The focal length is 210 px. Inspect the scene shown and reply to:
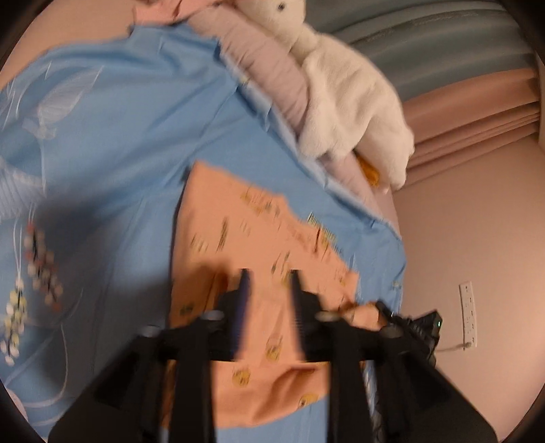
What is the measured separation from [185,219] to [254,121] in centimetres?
21.1

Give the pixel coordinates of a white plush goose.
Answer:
[351, 89]

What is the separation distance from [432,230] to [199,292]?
1533 millimetres

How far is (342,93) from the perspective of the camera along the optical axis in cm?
35.3

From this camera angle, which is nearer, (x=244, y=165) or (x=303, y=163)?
(x=244, y=165)

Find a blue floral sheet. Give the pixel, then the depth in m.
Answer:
[112, 136], 0.117 m

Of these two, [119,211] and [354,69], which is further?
[354,69]

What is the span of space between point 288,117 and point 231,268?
28.5 centimetres

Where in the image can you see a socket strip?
(468, 312)

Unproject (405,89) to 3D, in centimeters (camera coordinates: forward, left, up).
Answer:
(85.8, -77.7, 77.7)

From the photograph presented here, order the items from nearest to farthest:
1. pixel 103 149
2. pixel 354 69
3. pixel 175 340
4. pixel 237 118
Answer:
pixel 175 340 < pixel 103 149 < pixel 237 118 < pixel 354 69

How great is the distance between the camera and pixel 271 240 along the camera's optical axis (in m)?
0.228

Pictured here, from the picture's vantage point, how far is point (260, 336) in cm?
17.5

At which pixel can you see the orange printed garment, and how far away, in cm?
(245, 225), 19.9 cm

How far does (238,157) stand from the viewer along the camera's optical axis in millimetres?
239

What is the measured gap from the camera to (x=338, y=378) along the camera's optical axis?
4.8 cm

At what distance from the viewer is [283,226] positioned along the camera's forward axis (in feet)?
0.859

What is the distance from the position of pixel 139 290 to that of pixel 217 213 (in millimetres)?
89

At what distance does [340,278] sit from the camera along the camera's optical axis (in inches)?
13.64

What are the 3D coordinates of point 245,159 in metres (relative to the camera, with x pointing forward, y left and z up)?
(0.248, 0.033, 0.076)

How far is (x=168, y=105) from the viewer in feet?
0.545

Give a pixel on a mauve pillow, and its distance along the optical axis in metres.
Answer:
(272, 75), 0.293 metres
